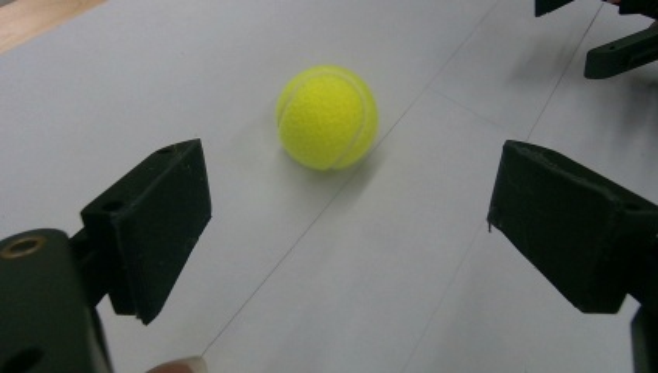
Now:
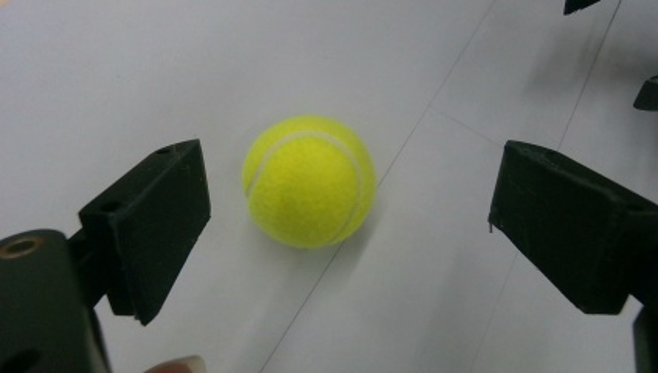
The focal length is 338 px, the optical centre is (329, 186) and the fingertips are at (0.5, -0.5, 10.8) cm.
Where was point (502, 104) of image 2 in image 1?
[488, 90]
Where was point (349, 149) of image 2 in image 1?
[358, 86]
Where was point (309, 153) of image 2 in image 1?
[327, 82]
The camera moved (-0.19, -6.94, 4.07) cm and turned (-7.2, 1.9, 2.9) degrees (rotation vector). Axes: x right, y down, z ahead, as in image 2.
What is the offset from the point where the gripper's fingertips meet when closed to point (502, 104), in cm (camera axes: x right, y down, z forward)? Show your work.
In image 1: (488, 90)
Lens distortion: small
Corrected for the turn = (488, 90) rotated by (7.2, -1.9, -2.9) degrees = (475, 36)
Shift in y = 36 - 104 = -68 px
Pixels from centre = 36 - 186 = -150 px
Depth = (focal length * move down - pixels from centre * move ahead) / shift = (338 * (-6.94) - (-150) * 4.07) / (-68) = (-2345.72 - (-610.5)) / (-68) = -1735.22 / (-68) = 25.5 cm
Right of the camera = (x - centre x) * depth / focal length = (502 - 329) * 25.5 / 338 = 13.1 cm
Down from the camera = (y - centre y) * depth / focal length = (104 - 186) * 25.5 / 338 = -6.2 cm
Offset = (right, down, depth) - fingertips = (13.1, -6.2, 25.5) - (0.5, -0.5, 10.8) = (12.6, -5.7, 14.7) cm
Between the fingers? no
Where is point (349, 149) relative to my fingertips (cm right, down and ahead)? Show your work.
In image 1: (358, 86)
Lens distortion: small
Corrected for the turn = (358, 86) rotated by (7.2, -1.9, -2.9) degrees = (341, 37)
Shift in y = 37 - 149 = -112 px
Pixels from centre = 37 - 186 = -149 px
Depth = (focal length * move down - pixels from centre * move ahead) / shift = (338 * (-6.94) - (-149) * 4.07) / (-112) = (-2345.72 - (-606.43)) / (-112) = -1739.29 / (-112) = 15.5 cm
Right of the camera = (x - centre x) * depth / focal length = (349 - 329) * 15.5 / 338 = 0.9 cm
Down from the camera = (y - centre y) * depth / focal length = (149 - 186) * 15.5 / 338 = -1.7 cm
Offset = (right, down, depth) - fingertips = (0.9, -1.7, 15.5) - (0.5, -0.5, 10.8) = (0.4, -1.2, 4.7) cm
Between the fingers? no
